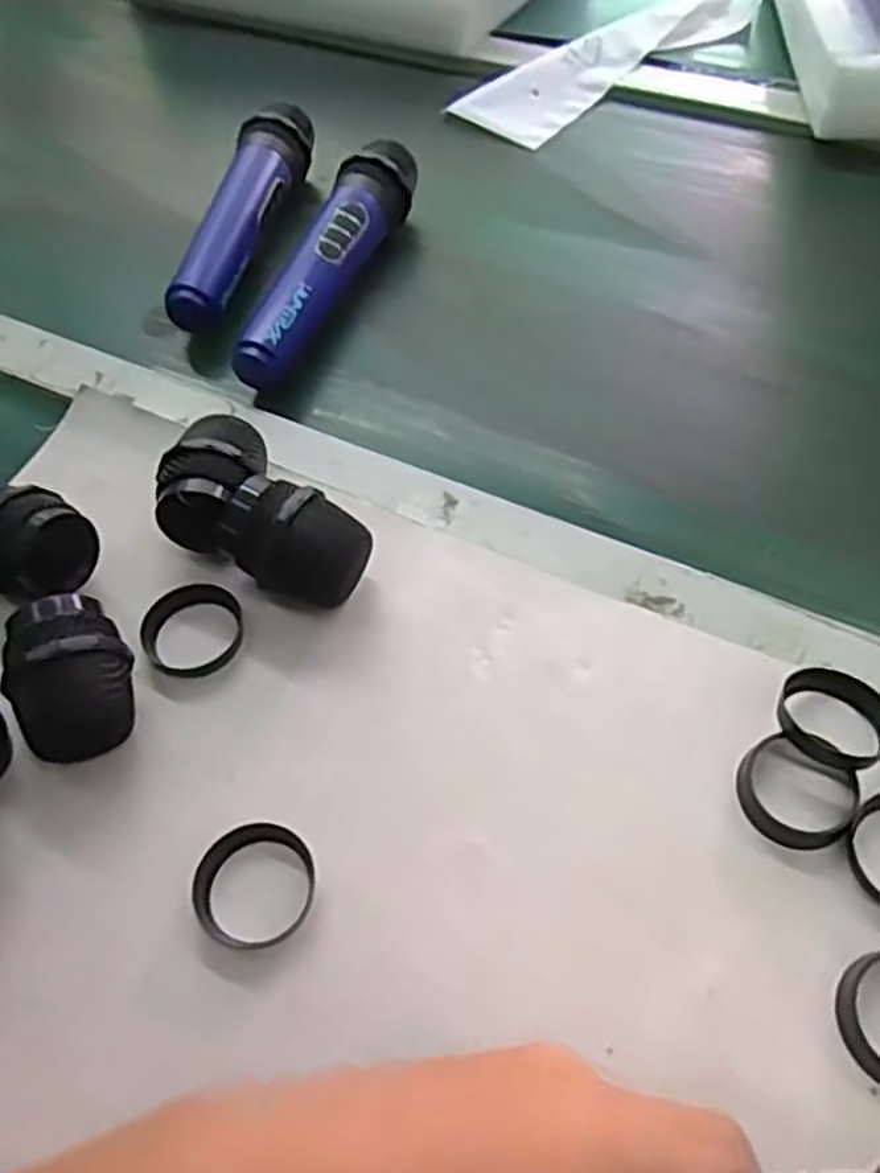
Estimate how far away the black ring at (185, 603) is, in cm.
39.4
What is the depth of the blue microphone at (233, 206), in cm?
55.1
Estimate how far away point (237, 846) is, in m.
0.324
